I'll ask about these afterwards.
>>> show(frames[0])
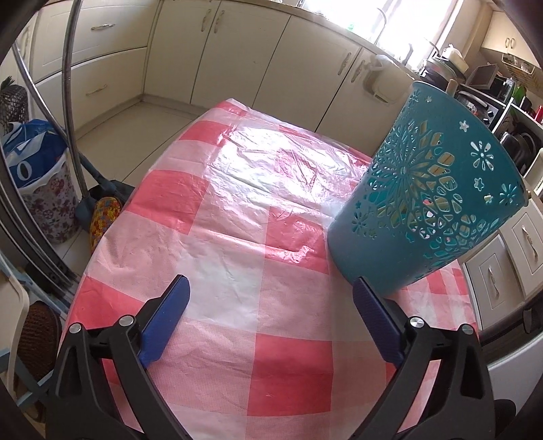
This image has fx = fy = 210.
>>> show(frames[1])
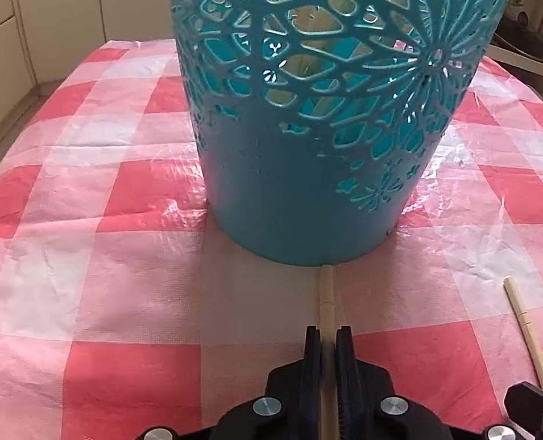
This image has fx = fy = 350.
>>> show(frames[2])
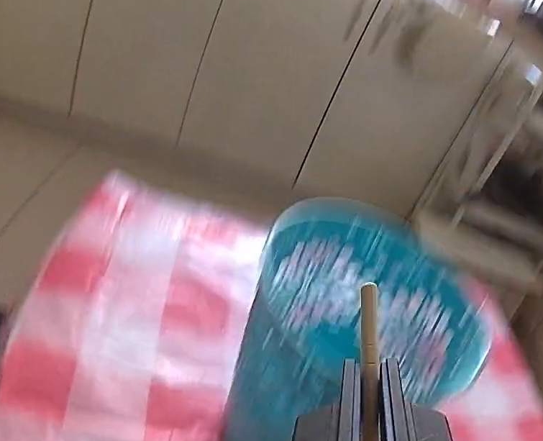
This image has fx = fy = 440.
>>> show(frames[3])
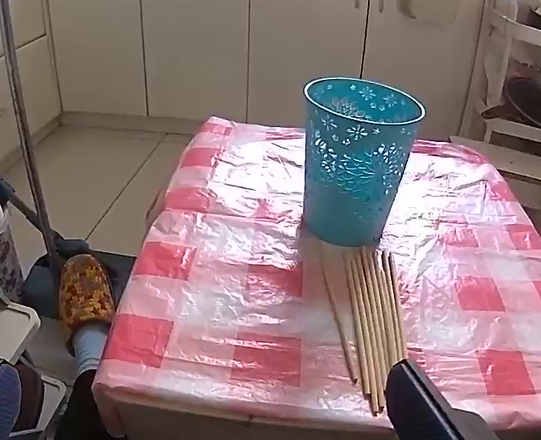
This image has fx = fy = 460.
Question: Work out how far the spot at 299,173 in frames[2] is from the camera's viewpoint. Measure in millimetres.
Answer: 1320 millimetres

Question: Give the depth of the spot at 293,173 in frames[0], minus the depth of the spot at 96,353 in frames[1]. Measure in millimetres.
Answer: 119 millimetres

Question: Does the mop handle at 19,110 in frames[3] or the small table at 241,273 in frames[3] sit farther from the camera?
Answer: the mop handle

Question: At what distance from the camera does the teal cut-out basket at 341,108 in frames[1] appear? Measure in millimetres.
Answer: 89 millimetres

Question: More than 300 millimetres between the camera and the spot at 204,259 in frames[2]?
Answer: yes

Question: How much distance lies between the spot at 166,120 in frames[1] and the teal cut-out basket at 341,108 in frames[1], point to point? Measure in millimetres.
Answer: 171 millimetres

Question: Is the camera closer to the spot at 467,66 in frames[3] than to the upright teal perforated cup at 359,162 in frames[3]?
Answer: no

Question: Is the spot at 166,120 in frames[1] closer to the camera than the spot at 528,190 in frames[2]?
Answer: yes

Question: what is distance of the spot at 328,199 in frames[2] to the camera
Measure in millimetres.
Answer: 1359 millimetres

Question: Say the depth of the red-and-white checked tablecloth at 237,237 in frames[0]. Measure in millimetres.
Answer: 155 millimetres

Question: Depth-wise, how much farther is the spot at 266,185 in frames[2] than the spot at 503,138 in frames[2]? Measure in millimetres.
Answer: 406 millimetres

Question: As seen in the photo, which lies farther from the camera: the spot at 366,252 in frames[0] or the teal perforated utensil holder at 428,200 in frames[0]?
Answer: the spot at 366,252 in frames[0]

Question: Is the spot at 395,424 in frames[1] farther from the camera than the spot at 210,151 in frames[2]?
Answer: no

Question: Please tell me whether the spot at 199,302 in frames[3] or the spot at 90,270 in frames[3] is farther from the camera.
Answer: the spot at 90,270 in frames[3]

